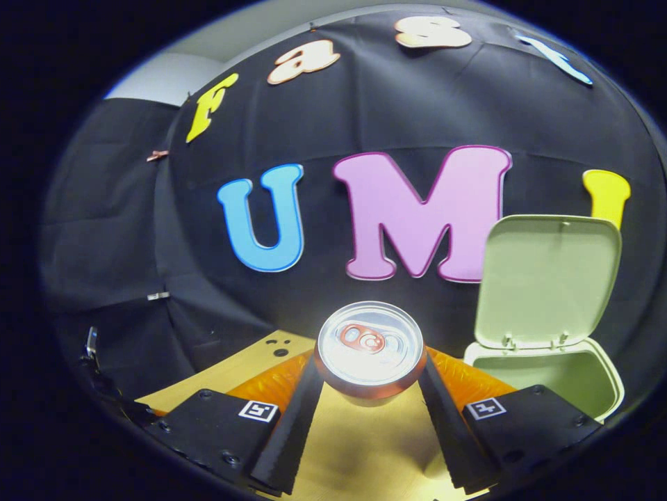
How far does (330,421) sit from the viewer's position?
0.370 m

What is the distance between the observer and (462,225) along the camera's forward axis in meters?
0.370

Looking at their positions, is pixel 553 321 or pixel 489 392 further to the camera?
pixel 553 321

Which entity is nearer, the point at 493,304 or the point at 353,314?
the point at 353,314

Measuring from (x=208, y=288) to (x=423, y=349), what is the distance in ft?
2.959

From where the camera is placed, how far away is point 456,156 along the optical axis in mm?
333

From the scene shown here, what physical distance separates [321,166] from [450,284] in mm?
403

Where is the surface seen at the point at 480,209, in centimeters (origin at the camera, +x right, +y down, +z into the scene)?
(26.9, -9.0, 34.4)

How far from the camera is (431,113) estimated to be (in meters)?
0.324

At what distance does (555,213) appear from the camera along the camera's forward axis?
0.860 ft

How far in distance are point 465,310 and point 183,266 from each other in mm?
916

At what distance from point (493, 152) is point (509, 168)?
0.044 metres

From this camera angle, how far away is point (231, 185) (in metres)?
0.559

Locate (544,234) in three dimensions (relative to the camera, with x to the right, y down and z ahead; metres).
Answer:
(0.223, -0.023, 0.159)

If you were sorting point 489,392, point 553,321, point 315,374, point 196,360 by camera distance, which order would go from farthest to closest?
point 196,360, point 553,321, point 315,374, point 489,392

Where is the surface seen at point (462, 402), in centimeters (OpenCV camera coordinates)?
(5.1, 7.3, 6.1)

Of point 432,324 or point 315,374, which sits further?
point 432,324

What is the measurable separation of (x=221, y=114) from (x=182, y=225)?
44.9 centimetres

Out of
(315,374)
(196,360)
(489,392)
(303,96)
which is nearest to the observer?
(489,392)

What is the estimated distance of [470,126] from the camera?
11.75 inches

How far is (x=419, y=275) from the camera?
0.446m

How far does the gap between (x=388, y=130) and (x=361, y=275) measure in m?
0.365

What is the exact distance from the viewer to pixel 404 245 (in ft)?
1.441
